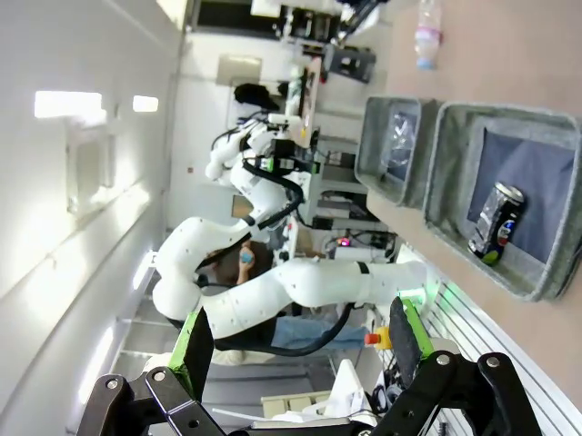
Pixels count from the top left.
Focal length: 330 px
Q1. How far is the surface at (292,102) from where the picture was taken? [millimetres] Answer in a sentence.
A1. Relative to the camera, the surface at (292,102) sits at a depth of 2279 millimetres.

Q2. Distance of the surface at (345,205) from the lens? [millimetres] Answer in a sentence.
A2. The z-distance from the camera to the surface at (345,205) is 2532 millimetres.

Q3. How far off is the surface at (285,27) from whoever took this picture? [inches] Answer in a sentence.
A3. Relative to the camera, the surface at (285,27) sits at a depth of 158.7 inches.

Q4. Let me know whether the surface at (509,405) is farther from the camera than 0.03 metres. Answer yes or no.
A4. Yes.

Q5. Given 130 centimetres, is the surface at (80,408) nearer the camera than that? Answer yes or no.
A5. No.

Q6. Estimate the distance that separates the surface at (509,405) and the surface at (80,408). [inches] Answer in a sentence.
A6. As the crow flies, the surface at (509,405) to the surface at (80,408) is 123.9 inches.

